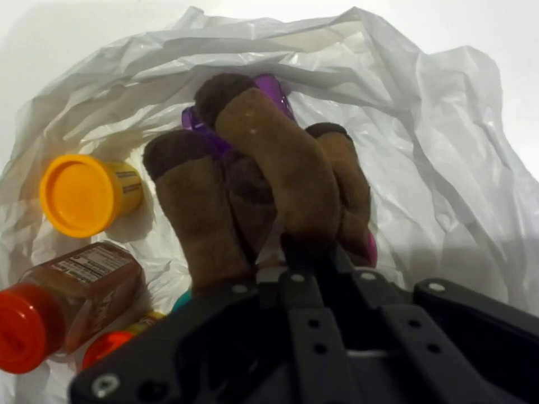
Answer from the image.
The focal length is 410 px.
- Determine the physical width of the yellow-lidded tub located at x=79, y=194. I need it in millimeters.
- Approximately 64 mm.
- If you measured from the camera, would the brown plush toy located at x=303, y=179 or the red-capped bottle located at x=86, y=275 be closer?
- Going with the brown plush toy.
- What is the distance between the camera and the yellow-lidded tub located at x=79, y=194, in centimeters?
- That's 25.1 cm.
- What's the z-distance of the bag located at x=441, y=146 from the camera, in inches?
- It's about 7.6 in away.
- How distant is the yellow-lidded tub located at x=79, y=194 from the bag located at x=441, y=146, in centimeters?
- About 20.1 cm apart.
